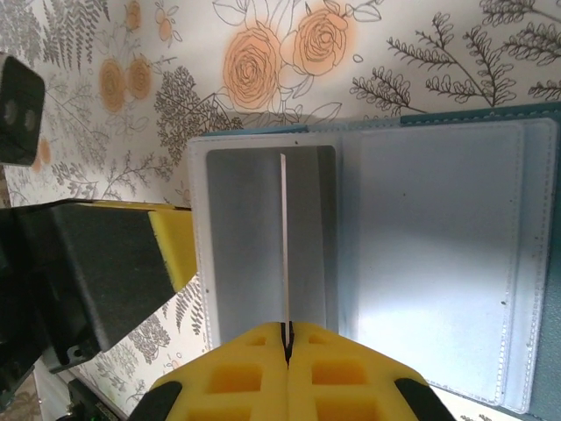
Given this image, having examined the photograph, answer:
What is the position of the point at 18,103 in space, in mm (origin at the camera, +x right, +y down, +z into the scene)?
(-114, -46, 146)

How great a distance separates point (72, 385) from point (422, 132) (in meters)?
0.515

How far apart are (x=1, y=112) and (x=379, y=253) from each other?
0.159 meters

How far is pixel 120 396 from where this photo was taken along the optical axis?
35.9cm

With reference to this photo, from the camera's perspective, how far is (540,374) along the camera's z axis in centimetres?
11.4

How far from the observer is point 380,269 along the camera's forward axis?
0.133 m

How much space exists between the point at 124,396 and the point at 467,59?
41.2 cm

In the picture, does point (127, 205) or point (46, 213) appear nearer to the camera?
point (46, 213)

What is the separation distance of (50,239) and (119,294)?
33 mm

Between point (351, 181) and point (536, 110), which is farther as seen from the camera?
point (351, 181)

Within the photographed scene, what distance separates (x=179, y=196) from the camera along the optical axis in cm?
22.8

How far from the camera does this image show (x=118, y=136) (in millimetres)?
266

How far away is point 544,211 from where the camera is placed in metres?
0.105

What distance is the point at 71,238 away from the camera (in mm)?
126

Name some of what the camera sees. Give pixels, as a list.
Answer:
- thin credit card (284, 237)

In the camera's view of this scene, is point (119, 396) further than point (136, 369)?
Yes

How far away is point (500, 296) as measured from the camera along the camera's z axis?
0.116 meters

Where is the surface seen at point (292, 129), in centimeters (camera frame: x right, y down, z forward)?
(0.4, -3.8, 16.1)
